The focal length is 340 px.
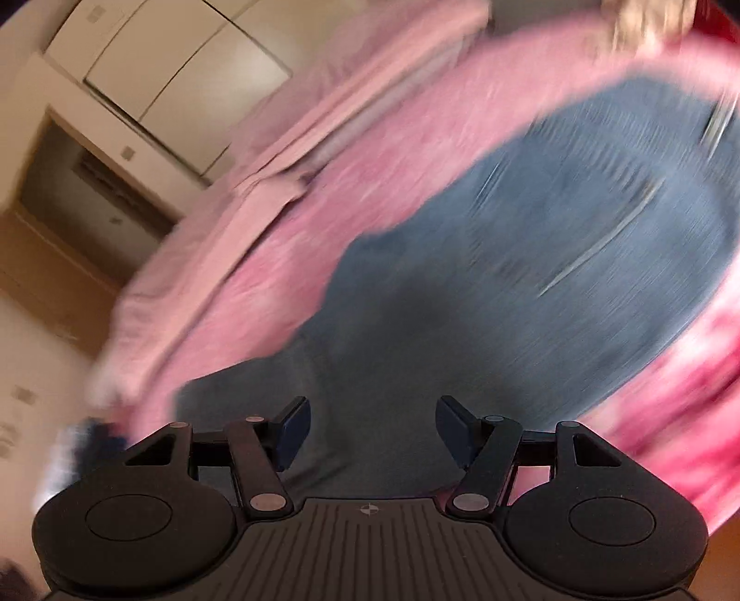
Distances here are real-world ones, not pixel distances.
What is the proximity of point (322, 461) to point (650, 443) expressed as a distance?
0.216m

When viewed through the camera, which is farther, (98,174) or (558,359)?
(98,174)

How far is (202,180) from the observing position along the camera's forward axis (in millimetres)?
1977

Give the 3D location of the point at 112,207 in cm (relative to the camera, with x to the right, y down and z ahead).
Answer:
(-268.1, -117.9, 270.2)

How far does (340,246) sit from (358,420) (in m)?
0.312

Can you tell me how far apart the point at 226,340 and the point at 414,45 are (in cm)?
76.6

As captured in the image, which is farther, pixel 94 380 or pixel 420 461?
pixel 94 380

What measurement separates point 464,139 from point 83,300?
2.558 m

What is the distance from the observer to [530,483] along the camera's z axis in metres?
0.142

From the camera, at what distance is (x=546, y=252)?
0.665 ft

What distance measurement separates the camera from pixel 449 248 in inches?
10.86

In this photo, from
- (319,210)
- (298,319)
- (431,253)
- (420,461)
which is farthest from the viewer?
(319,210)

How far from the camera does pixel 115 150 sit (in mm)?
1632

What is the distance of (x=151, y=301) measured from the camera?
78.2cm

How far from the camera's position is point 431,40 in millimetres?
598

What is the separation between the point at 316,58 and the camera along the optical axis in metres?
0.753

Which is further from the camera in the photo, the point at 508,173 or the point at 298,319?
the point at 298,319

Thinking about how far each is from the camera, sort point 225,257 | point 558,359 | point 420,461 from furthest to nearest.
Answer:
point 225,257 → point 420,461 → point 558,359

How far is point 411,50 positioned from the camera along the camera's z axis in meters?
0.611

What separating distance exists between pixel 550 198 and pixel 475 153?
8.67 inches

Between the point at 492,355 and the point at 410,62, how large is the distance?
29.80 inches

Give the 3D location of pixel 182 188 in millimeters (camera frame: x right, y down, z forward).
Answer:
(-1255, -887, 1946)

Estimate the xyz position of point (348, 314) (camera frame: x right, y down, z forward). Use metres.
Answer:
(-0.021, -0.006, 0.328)
